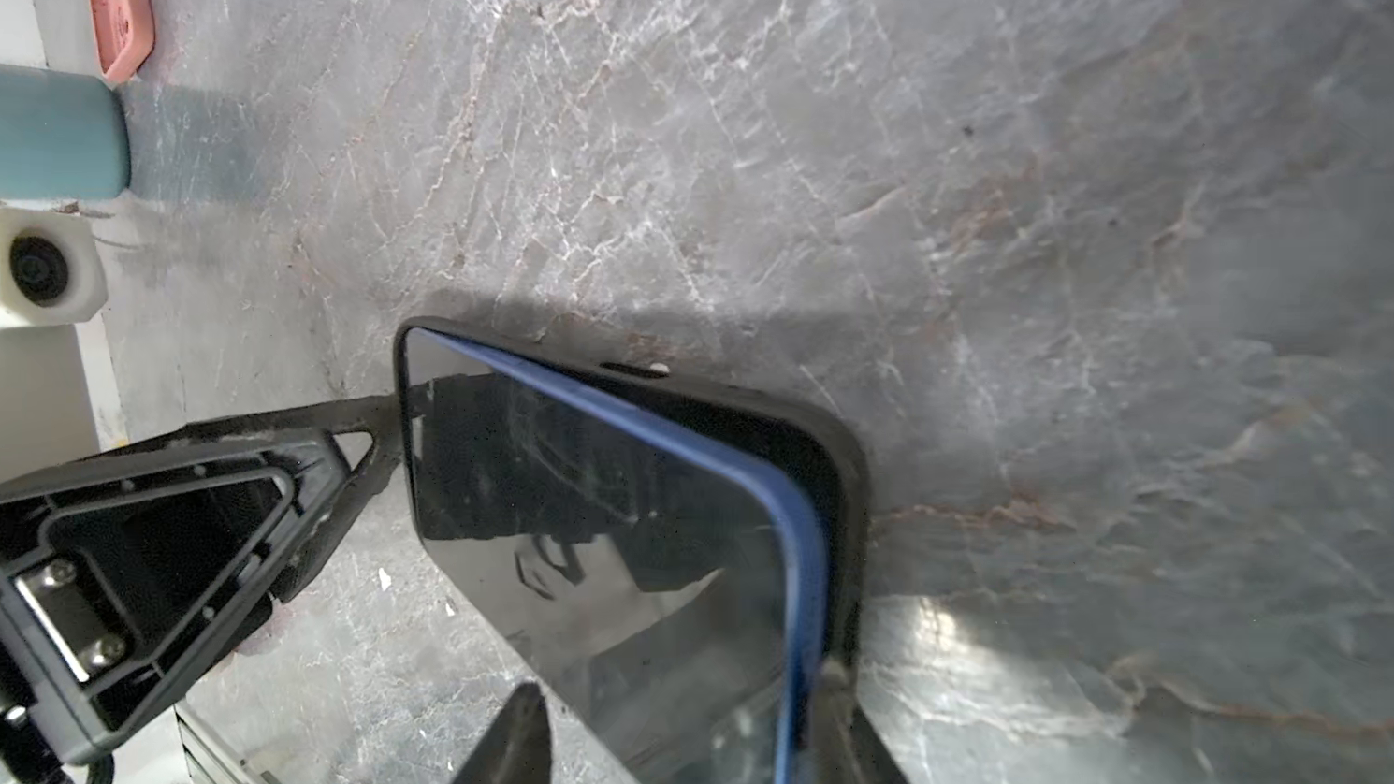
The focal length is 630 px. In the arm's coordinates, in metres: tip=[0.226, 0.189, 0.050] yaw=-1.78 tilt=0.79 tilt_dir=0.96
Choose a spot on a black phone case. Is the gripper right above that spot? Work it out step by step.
Black phone case: at (845, 500)
Going straight down, the gripper lands at: (739, 660)
Gap right in the picture ≈ 0.010 m
Gap up in the picture ≈ 0.025 m
Picture right, in the arm's axes = (cos(yaw), sin(yaw)) = (cos(-1.78), sin(-1.78)) = (-0.208, -0.978)
Picture up, in the arm's axes = (-sin(yaw), cos(yaw)) = (0.978, -0.208)
Move = gap right · picture right + gap up · picture up = 0.010 · (-0.208, -0.978) + 0.025 · (0.978, -0.208) = (0.022, -0.015) m
Target = tip + move = (0.226, 0.189) + (0.022, -0.015) = (0.248, 0.174) m
Length of the move = √(0.022² + (-0.015)²) = 0.027 m
Lined up (within 0.02 m)? 0.027 ≥ 0.02, so no
